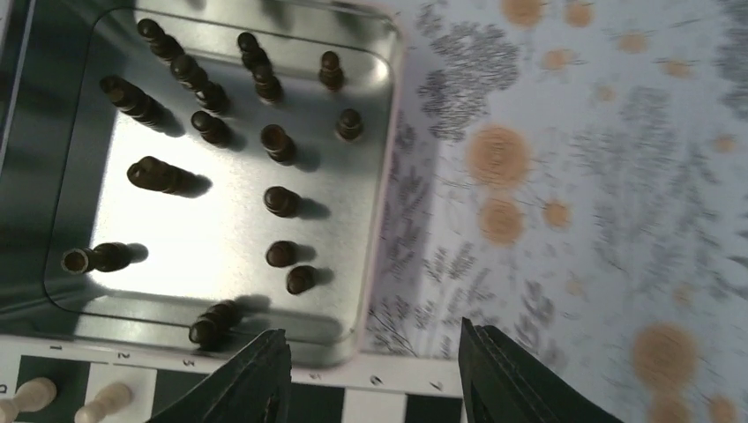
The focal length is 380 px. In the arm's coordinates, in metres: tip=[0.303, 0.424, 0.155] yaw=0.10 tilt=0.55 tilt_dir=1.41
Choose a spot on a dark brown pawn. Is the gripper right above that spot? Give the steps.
Dark brown pawn: pixel (110, 256)
Where the gripper would land: (352, 288)
Offset right in the picture ≈ -0.133 m
Offset up in the picture ≈ 0.021 m
Picture right, in the arm's axes = (cos(yaw), sin(yaw)) = (cos(0.10), sin(0.10)) = (0.995, 0.100)
Picture up, in the arm's axes = (-sin(yaw), cos(yaw)) = (-0.100, 0.995)
Move = offset right × picture right + offset up × picture up = -0.133 × (0.995, 0.100) + 0.021 × (-0.100, 0.995) = (-0.134, 0.008) m
Target = tip + move = (0.303, 0.424) + (-0.134, 0.008) = (0.169, 0.432) m
Distance to move = √((-0.134)² + 0.008²) = 0.134 m
Lined up (within 0.02 m)? 0.134 ≥ 0.02, so no
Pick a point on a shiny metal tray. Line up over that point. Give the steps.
Shiny metal tray: pixel (204, 233)
Where the gripper would land: (352, 288)
Offset right in the picture ≈ -0.088 m
Offset up in the picture ≈ 0.034 m
Picture right, in the arm's axes = (cos(yaw), sin(yaw)) = (cos(0.10), sin(0.10)) = (0.995, 0.100)
Picture up, in the arm's axes = (-sin(yaw), cos(yaw)) = (-0.100, 0.995)
Move = offset right × picture right + offset up × picture up = -0.088 × (0.995, 0.100) + 0.034 × (-0.100, 0.995) = (-0.091, 0.025) m
Target = tip + move = (0.303, 0.424) + (-0.091, 0.025) = (0.212, 0.449) m
Distance to move = √((-0.091)² + 0.025²) = 0.094 m
Already lined up (within 0.02 m)? 0.094 ≥ 0.02, so no
